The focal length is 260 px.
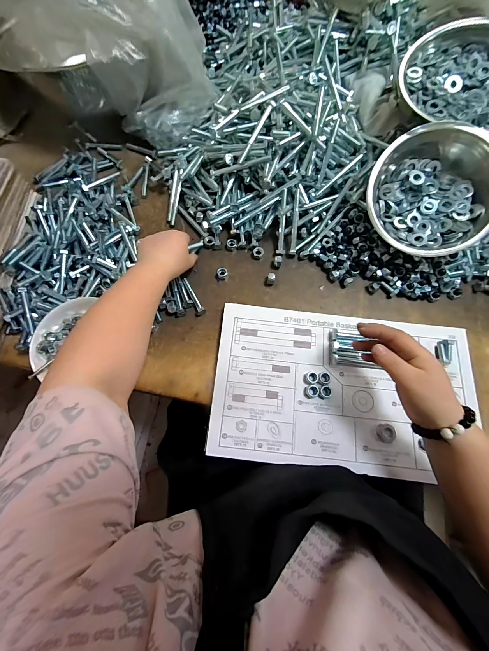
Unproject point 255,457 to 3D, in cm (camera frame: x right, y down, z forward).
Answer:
(1.5, 17.8, 35.3)

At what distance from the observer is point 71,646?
11.1cm

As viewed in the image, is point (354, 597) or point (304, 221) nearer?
point (354, 597)

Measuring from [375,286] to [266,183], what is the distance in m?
0.243

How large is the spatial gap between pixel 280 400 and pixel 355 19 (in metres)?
0.702

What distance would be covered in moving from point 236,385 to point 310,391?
10.8 centimetres

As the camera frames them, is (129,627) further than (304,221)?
No

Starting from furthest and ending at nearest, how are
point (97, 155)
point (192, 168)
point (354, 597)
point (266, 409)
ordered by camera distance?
point (97, 155) → point (192, 168) → point (266, 409) → point (354, 597)

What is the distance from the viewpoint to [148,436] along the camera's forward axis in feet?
3.428

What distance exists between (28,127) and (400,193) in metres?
0.784

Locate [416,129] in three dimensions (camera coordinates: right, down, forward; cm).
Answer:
(25.1, -28.6, 38.5)

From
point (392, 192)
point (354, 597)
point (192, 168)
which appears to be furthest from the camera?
point (192, 168)

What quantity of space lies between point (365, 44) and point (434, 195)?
342mm

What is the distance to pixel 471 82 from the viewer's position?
0.437 m

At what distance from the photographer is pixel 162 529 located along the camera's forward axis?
9.27 inches

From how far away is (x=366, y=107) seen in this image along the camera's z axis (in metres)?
0.483

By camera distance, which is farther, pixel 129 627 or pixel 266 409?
pixel 266 409

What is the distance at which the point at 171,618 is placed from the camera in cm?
13.6

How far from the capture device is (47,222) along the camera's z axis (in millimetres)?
440

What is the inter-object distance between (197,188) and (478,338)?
542 mm

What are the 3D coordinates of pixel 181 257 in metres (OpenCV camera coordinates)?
(-0.094, -0.102, 0.394)

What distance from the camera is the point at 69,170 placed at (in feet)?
1.634

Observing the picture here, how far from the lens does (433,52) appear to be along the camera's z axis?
1.472 feet
